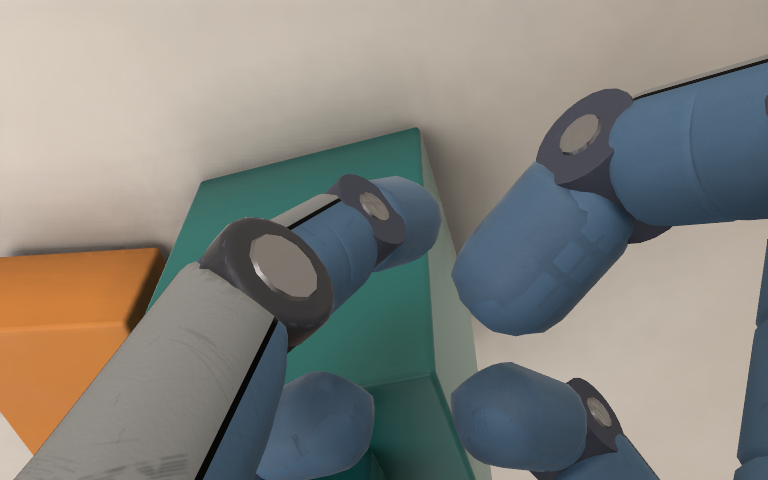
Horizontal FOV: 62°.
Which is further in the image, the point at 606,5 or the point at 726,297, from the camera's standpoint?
the point at 726,297

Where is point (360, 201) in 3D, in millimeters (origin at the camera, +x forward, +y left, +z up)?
(112, 4, 7)

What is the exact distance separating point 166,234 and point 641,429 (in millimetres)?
301

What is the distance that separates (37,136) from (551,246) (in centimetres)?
25.3

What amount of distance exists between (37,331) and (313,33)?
166 mm

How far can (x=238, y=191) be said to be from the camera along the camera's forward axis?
26.4cm

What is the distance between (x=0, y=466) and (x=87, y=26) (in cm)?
33.2

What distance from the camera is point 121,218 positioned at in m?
0.296

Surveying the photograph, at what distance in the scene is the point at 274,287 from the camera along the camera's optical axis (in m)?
0.079

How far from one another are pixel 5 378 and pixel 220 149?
0.140 meters

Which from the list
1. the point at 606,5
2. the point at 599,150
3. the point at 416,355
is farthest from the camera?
the point at 606,5

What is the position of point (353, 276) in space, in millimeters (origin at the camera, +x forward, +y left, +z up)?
(101, 5, -6)

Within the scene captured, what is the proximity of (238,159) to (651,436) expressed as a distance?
0.303 metres

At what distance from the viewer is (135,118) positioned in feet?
0.865

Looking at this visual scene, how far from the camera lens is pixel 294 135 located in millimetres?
268

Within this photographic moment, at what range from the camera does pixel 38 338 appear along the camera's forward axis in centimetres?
26.7

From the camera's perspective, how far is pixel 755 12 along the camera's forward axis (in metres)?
0.233

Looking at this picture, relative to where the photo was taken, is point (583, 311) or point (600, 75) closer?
point (600, 75)

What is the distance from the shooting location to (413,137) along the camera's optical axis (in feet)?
0.842

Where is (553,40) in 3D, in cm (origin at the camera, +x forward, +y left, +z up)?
(24.1, -6.4, 7.5)

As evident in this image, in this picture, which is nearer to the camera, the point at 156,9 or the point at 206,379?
the point at 206,379

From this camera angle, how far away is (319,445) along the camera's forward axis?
0.109 metres

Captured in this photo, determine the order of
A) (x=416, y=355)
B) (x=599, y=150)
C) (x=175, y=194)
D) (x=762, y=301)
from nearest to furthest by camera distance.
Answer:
(x=762, y=301)
(x=599, y=150)
(x=416, y=355)
(x=175, y=194)
